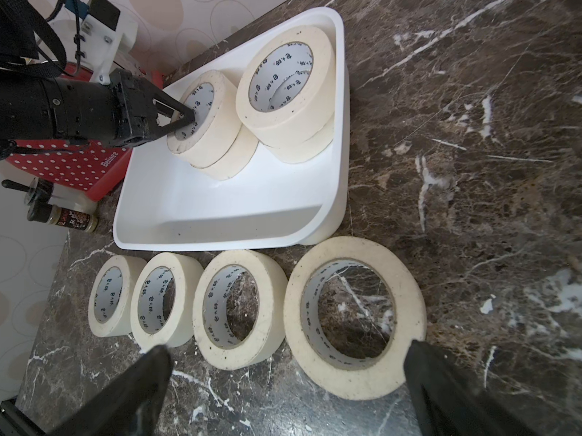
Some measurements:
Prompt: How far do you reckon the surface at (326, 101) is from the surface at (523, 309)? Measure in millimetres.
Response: 220

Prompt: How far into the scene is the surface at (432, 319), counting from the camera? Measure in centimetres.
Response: 20.0

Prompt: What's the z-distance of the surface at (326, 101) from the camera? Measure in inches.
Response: 9.3

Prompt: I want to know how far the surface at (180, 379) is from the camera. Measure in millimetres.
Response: 315

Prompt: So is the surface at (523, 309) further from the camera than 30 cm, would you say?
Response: no

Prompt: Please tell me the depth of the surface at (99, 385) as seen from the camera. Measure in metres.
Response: 0.397

